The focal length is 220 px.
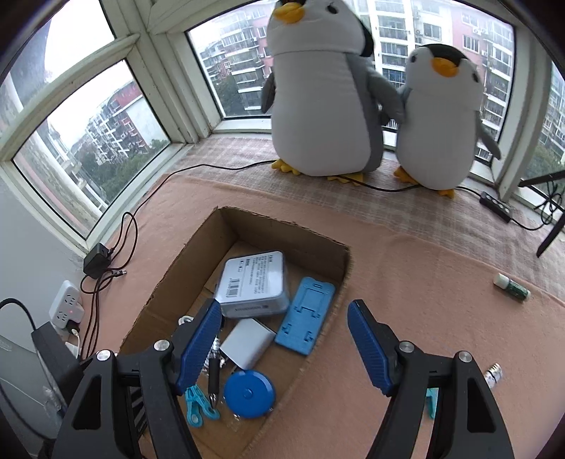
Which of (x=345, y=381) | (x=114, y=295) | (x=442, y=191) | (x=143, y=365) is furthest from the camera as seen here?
(x=114, y=295)

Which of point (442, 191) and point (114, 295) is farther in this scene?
point (114, 295)

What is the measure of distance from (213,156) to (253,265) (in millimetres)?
345

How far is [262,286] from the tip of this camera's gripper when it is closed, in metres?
0.075

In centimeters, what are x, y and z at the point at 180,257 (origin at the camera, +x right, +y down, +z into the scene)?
(-11.4, 1.4, 22.4)

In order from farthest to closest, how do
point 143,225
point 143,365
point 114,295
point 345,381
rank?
point 143,225 → point 114,295 → point 345,381 → point 143,365

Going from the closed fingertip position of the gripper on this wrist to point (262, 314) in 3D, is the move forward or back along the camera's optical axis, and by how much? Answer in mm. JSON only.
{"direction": "forward", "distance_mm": 69}

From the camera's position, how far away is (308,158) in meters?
0.297

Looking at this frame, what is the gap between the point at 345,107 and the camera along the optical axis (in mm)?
221

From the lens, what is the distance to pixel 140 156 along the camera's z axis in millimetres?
449

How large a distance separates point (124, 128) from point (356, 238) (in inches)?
22.64

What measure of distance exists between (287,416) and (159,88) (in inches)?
26.28

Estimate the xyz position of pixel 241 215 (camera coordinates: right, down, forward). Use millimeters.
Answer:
(-47, -33, 242)

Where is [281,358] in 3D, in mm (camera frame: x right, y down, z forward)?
(-2, 113, 198)

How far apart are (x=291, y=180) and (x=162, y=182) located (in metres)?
0.323

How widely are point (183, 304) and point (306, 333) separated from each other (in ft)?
0.501

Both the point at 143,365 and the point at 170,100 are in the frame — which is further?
the point at 170,100

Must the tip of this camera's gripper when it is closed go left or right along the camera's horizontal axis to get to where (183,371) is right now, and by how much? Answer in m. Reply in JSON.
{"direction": "left", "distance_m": 0.037}

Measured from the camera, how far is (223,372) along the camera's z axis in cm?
19.8

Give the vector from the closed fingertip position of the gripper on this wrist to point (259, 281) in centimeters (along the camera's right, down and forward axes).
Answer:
(-2.5, -0.2, 7.8)

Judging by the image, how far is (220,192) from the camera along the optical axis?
0.362 meters

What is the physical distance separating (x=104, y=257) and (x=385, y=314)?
48.7cm

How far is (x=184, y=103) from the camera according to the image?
424mm

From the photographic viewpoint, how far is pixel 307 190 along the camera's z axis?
12.70 inches

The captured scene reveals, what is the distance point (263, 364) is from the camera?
0.197m

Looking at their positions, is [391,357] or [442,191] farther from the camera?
[442,191]

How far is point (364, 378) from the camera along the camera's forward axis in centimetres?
17.3
